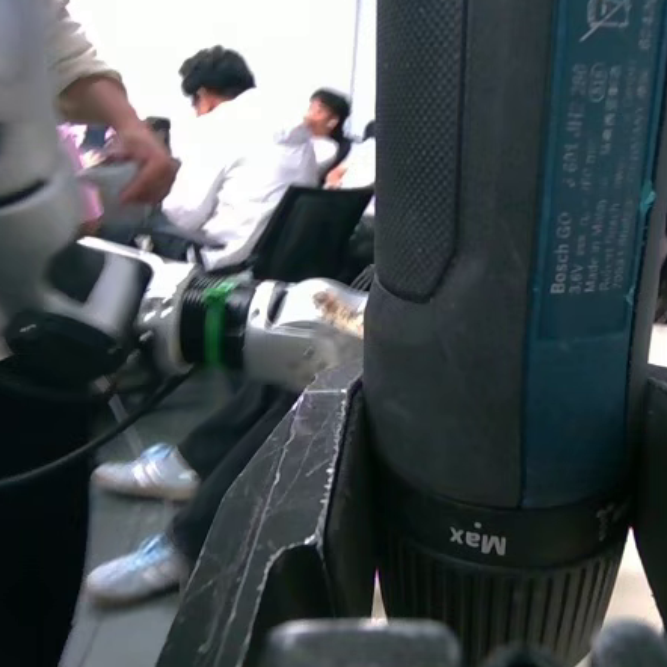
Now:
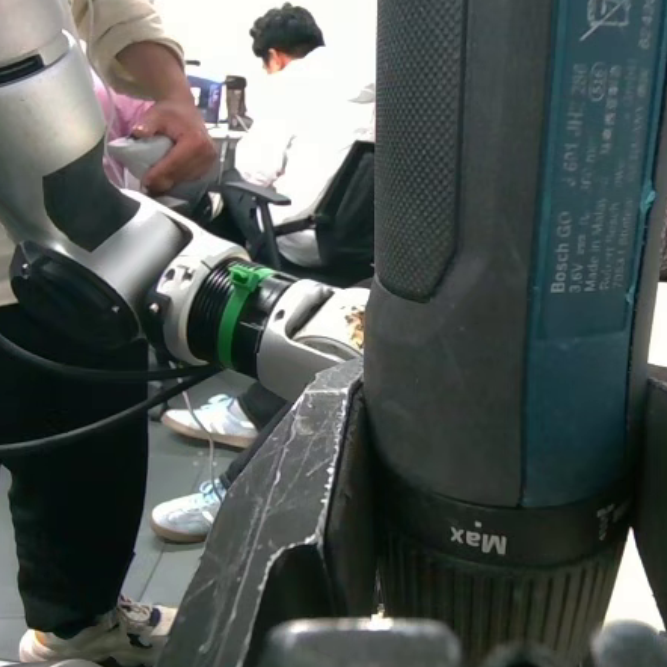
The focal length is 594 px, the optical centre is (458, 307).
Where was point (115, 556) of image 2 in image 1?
[53, 630]
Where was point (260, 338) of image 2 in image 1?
moved
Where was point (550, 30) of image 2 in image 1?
on the gripper
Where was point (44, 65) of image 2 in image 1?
[49, 182]
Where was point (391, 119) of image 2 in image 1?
on the gripper
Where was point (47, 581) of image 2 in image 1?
out of view
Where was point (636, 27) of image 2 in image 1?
on the gripper
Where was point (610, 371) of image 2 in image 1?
on the gripper
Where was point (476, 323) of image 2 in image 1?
moved
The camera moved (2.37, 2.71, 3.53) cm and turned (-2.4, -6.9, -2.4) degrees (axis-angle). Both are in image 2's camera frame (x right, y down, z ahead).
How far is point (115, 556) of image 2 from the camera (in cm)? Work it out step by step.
Same point in image 1: (53, 630)
Lens distortion: too large to triangulate
Estimated depth ≈ 86.4 cm
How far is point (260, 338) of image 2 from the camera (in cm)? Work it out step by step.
Same point in image 1: it moved, so can't triangulate
Estimated depth ≈ 26.9 cm
